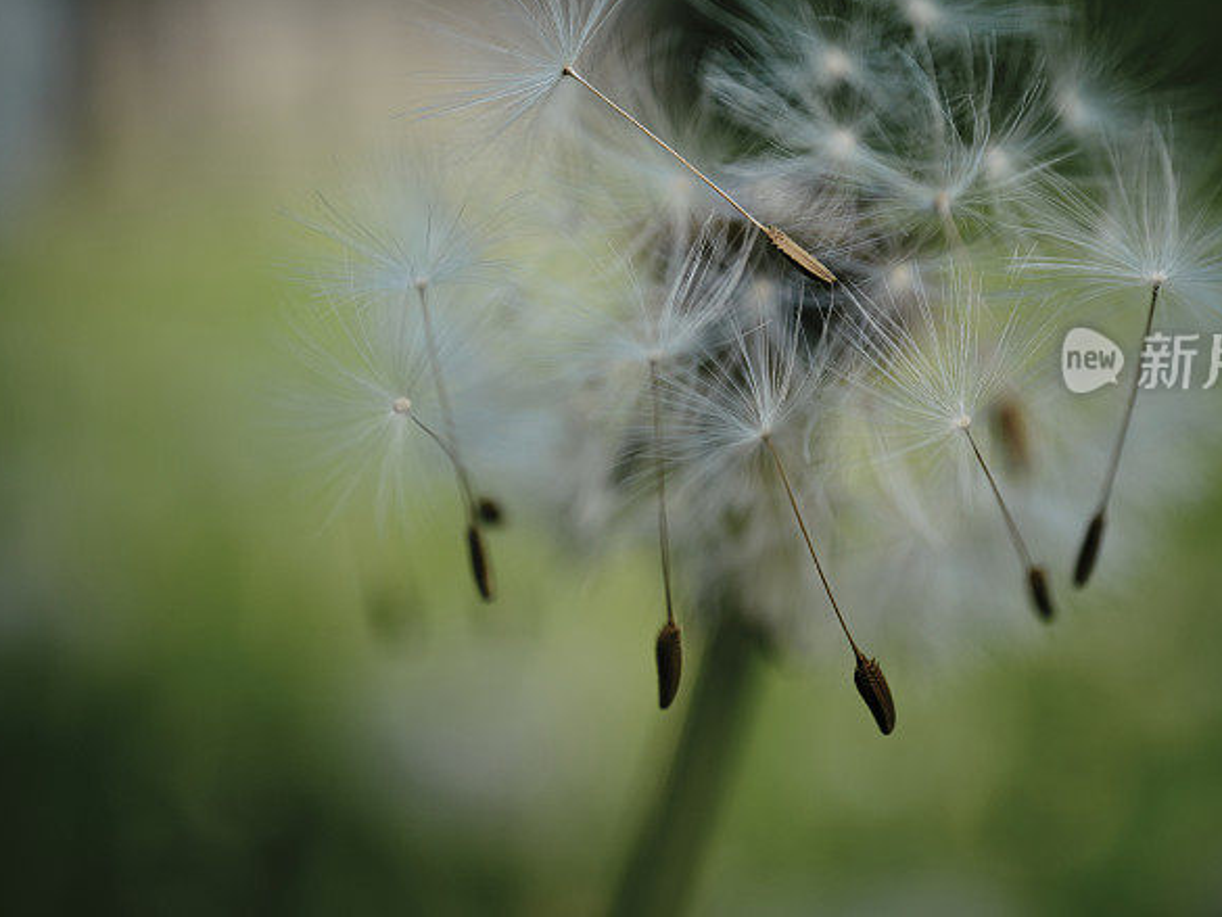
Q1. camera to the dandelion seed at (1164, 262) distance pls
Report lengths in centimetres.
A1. 5.0

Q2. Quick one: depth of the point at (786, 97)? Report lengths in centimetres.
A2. 5.3

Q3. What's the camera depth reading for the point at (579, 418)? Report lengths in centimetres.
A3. 5.3

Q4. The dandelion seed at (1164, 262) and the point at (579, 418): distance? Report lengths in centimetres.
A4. 2.2

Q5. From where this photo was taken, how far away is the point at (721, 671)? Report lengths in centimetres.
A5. 5.9

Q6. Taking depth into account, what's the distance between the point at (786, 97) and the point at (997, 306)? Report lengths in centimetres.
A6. 1.1

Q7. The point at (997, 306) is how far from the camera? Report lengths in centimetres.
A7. 5.0

